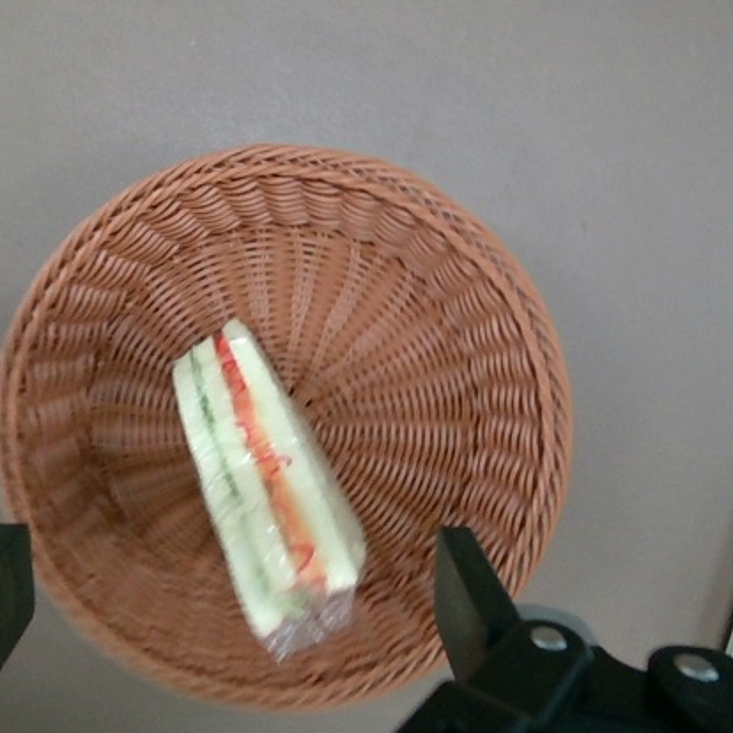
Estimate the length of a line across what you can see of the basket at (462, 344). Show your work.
Physical size ≈ 28.9 cm
Edge pixels: (71, 613), (492, 234)
Apparent size = √((492 − 71)² + (613 − 234)²) = 566 px
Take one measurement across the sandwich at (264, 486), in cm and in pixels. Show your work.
Physical size ≈ 15.5 cm
Edge pixels: (200, 344), (330, 631)
Apparent size = √((330 − 200)² + (631 − 344)²) = 315 px
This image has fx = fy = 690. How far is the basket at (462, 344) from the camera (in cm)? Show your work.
Depth = focal length × physical size / apparent size = 690 × 28.9 / 566 = 35.2 cm
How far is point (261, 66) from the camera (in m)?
0.380
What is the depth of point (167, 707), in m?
0.419
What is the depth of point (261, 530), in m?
0.295
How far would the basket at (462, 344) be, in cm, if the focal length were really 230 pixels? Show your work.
Depth = focal length × physical size / apparent size = 230 × 28.9 / 566 = 11.7 cm
